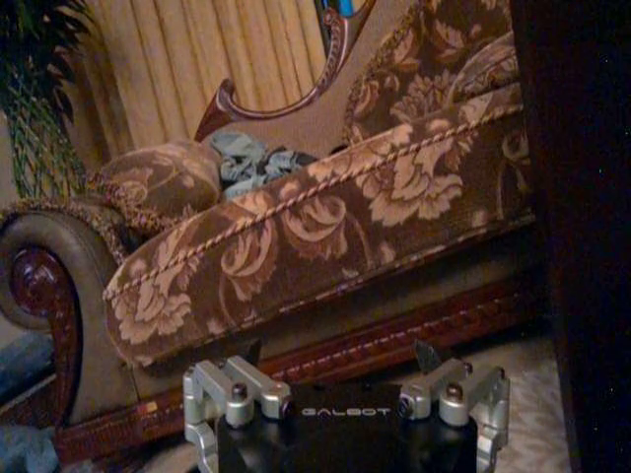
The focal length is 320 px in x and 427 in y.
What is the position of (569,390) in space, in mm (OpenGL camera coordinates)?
(305, -135, -385)

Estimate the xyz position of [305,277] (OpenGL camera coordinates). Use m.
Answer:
(-0.028, -0.055, -0.677)

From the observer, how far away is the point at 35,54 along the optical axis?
1843 millimetres

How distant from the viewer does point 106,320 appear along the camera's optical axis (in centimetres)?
74.5

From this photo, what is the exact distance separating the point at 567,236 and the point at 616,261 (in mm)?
49

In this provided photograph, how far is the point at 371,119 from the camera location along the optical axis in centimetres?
124.7

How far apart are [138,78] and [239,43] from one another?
2.517 feet

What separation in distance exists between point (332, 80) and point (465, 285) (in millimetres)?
1125

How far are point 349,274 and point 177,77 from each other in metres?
2.19

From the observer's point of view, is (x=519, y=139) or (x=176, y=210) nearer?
(x=519, y=139)

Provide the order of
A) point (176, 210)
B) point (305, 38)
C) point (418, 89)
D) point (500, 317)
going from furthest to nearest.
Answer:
1. point (305, 38)
2. point (418, 89)
3. point (176, 210)
4. point (500, 317)

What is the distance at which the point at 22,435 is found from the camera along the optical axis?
1.05 meters

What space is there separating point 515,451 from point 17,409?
1.58 m

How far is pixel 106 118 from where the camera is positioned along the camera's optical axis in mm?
2338

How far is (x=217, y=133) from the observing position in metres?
1.58

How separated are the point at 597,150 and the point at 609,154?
10 mm

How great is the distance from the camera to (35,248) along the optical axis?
2.638 feet

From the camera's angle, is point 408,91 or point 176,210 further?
point 408,91

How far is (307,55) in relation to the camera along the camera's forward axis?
7.220 ft

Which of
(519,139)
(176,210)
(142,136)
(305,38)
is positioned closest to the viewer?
(519,139)

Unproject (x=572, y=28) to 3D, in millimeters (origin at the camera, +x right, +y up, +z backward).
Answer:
(245, 155, -307)

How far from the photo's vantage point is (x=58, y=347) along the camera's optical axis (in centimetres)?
81.3

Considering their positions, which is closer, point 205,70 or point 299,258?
point 299,258
